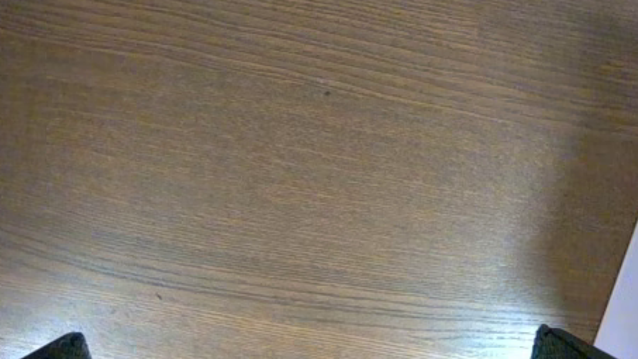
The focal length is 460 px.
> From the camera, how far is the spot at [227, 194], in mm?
About 331 mm
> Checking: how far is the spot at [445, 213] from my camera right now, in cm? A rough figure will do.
About 33 cm
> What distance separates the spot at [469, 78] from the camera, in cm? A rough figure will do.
About 32 cm
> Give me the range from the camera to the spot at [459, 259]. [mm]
About 334 mm
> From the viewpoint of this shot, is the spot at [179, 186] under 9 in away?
No
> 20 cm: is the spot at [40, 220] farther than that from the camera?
Yes
